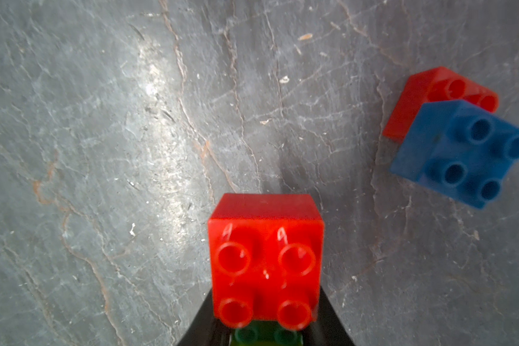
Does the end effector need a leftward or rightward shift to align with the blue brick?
Right.
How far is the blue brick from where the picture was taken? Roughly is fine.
8 cm.
